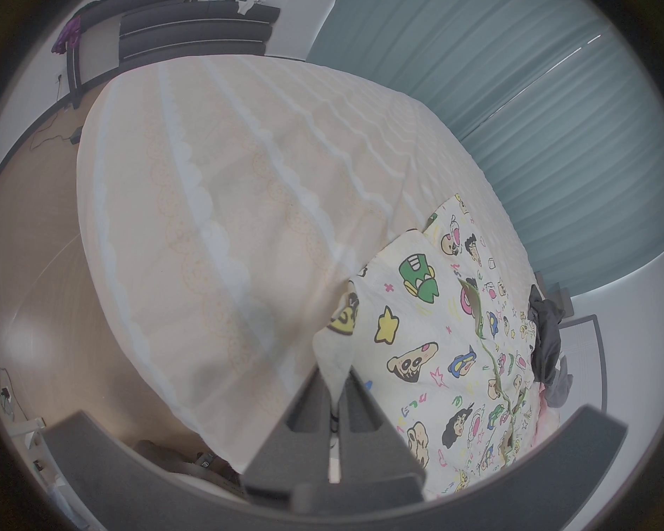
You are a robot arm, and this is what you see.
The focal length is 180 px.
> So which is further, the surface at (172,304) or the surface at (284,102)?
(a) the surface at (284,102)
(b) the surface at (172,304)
a
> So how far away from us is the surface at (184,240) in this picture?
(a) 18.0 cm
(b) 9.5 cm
b
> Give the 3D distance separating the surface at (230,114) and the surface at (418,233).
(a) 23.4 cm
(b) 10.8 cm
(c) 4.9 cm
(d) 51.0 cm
a
